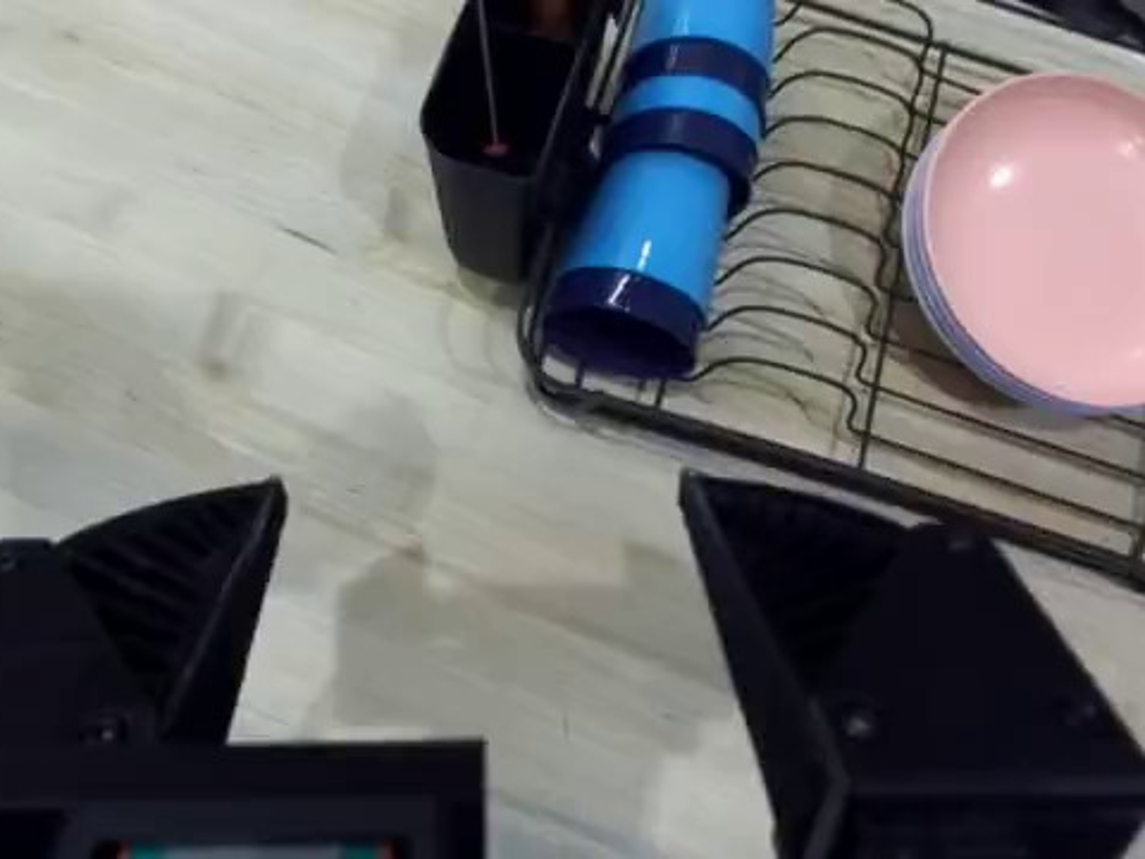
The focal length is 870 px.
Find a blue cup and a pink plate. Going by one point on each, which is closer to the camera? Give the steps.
Blue cup: at (652, 177), depth: about 39.8 cm
Pink plate: at (1069, 237), depth: about 46.4 cm
Depths: 39.8 < 46.4
Closer: blue cup
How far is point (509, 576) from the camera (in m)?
0.443
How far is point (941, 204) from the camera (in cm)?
45.5
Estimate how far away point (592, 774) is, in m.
0.426
